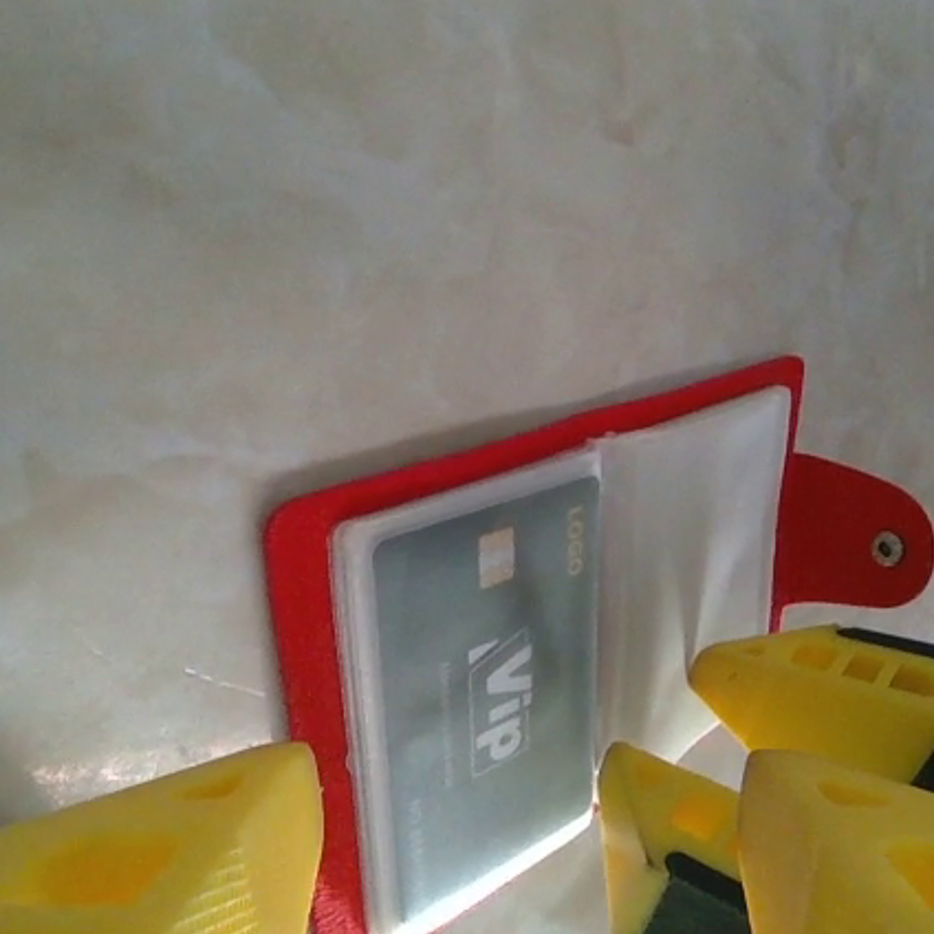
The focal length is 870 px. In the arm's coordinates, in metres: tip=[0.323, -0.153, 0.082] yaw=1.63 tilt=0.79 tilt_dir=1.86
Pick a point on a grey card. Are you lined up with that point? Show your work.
Grey card: at (485, 593)
Going straight down, the gripper lands at: (235, 596)
Offset right in the picture ~ 0.046 m
Offset up in the picture ~ -0.010 m
Picture right, in the arm's axes = (cos(yaw), sin(yaw)) = (cos(1.63), sin(1.63)) = (-0.059, 0.998)
Picture up, in the arm's axes = (-sin(yaw), cos(yaw)) = (-0.998, -0.059)
Move = offset right * picture right + offset up * picture up = 0.046 * (-0.059, 0.998) + (-0.010) * (-0.998, -0.059) = (0.007, 0.046) m
New position = tip + move = (0.323, -0.153) + (0.007, 0.046) = (0.330, -0.107) m
Length of the move = sqrt(0.007**2 + 0.046**2) = 0.047 m
Lined up (within 0.02 m)? 0.047 >= 0.02, so no
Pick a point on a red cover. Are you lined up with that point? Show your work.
Red cover: at (833, 512)
Going straight down, the gripper lands at: (235, 596)
Offset right in the picture ~ 0.165 m
Offset up in the picture ~ -0.020 m (as if seen from straight overhead; perspective puts the point's pixel above the landing spot)
Picture right, in the arm's axes = (cos(yaw), sin(yaw)) = (cos(1.63), sin(1.63)) = (-0.059, 0.998)
Picture up, in the arm's axes = (-sin(yaw), cos(yaw)) = (-0.998, -0.059)
Move = offset right * picture right + offset up * picture up = 0.165 * (-0.059, 0.998) + (-0.020) * (-0.998, -0.059) = (0.010, 0.166) m
New position = tip + move = (0.323, -0.153) + (0.010, 0.166) = (0.333, 0.013) m
Length of the move = sqrt(0.010**2 + 0.166**2) = 0.166 m
Lined up (within 0.02 m)? 0.166 >= 0.02, so no
